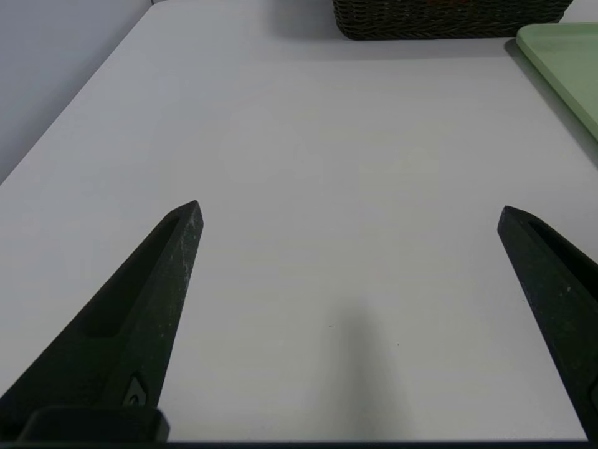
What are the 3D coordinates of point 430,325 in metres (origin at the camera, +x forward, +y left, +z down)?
(0.192, -0.064, 0.049)

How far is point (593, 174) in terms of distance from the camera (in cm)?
26.1

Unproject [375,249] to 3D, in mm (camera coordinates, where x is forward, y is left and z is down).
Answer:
(228, -44, 14)

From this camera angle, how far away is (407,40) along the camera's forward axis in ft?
1.408

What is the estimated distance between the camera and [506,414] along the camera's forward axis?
161mm

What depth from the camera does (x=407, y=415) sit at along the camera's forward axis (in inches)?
6.47

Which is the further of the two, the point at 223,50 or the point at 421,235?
the point at 223,50

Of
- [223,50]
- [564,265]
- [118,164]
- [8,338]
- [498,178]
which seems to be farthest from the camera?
[223,50]

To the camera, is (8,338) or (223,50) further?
(223,50)

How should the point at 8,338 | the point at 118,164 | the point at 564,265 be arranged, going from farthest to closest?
the point at 118,164
the point at 8,338
the point at 564,265

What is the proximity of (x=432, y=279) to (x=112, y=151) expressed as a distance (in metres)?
0.251

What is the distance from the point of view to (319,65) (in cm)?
39.6

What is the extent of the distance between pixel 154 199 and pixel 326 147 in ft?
0.417

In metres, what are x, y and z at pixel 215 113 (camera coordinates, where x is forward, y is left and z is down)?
(0.344, 0.070, -0.094)

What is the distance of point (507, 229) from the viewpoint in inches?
4.53

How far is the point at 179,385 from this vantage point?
0.180 m

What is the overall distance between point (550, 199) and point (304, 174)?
0.160 meters

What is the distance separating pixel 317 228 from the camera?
243 millimetres

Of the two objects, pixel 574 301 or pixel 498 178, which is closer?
pixel 574 301

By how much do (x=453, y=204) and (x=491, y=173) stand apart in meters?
0.045

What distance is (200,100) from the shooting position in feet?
1.183

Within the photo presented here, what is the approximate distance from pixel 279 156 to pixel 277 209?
0.185ft

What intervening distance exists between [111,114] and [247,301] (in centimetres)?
23.7
